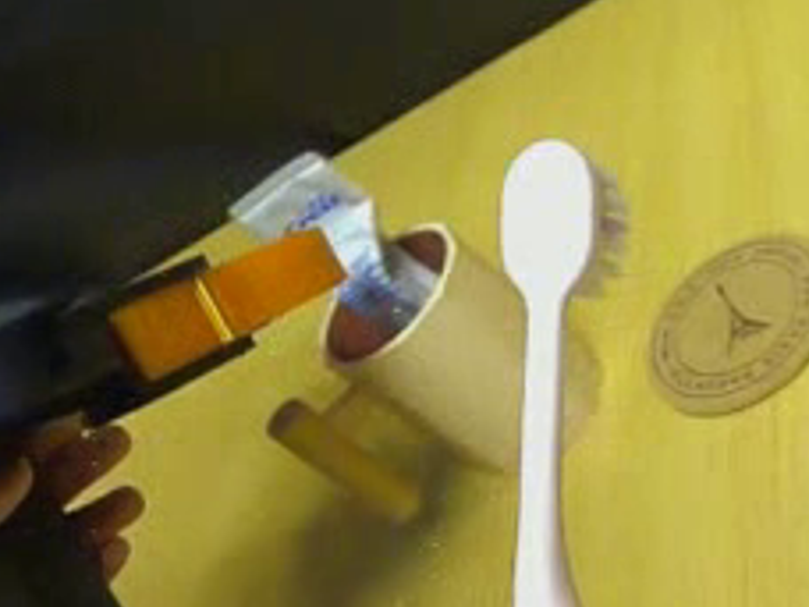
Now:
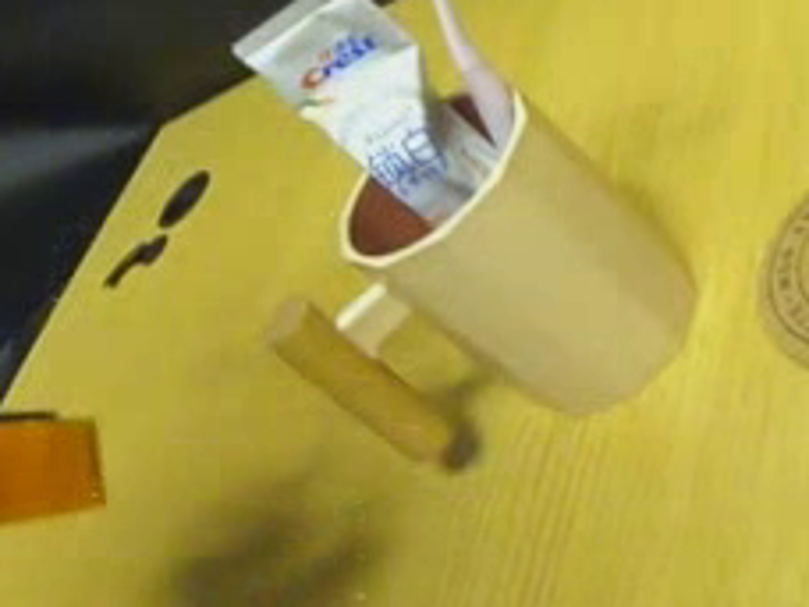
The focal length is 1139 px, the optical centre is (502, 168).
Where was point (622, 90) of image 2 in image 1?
hidden
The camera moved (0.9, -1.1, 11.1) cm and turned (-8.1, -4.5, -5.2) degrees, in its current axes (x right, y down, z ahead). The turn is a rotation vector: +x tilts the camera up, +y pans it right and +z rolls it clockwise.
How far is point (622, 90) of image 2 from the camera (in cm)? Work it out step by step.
In image 1: hidden, so can't triangulate
Depth by eye ≈ 50.4 cm
